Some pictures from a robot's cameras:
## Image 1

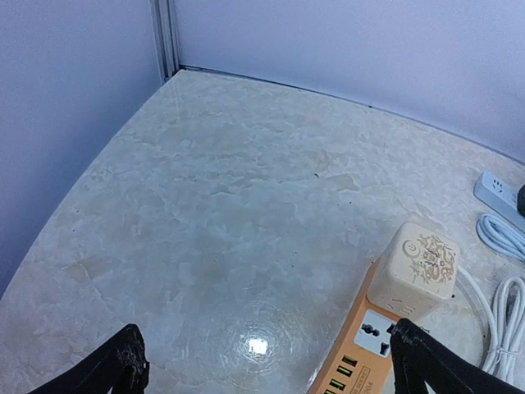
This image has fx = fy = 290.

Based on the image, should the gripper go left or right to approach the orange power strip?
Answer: right
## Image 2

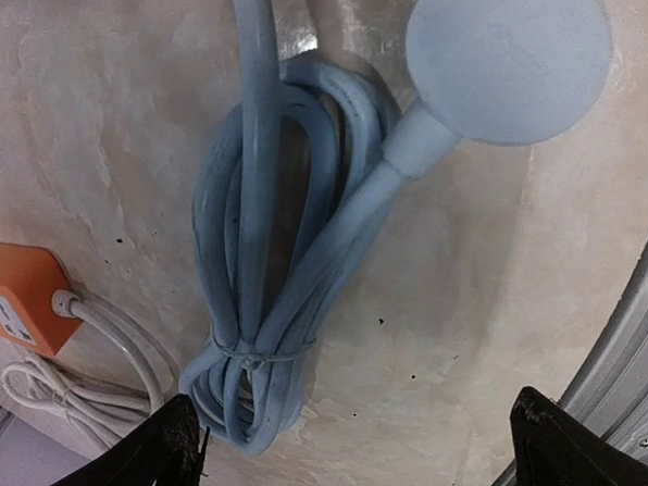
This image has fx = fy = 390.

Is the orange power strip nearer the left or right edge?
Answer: left
